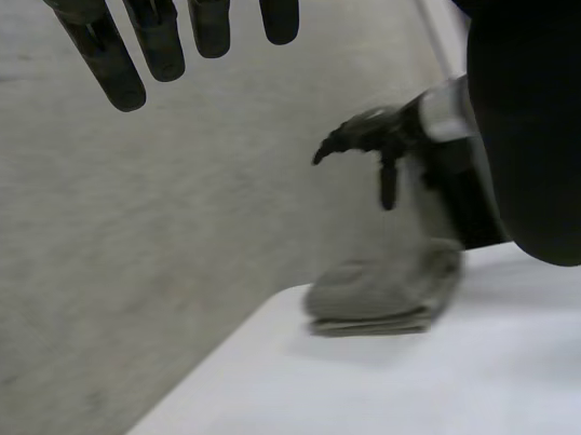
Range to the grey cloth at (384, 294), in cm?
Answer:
About 53.8 centimeters.
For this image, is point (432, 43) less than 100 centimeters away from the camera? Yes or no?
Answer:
no
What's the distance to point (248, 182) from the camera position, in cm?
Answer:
Looks like 99.4 centimeters.
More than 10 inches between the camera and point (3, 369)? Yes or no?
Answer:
yes
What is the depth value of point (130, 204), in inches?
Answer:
The depth is 29.5 inches.
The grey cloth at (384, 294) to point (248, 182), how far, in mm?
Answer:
I get 535 millimeters.
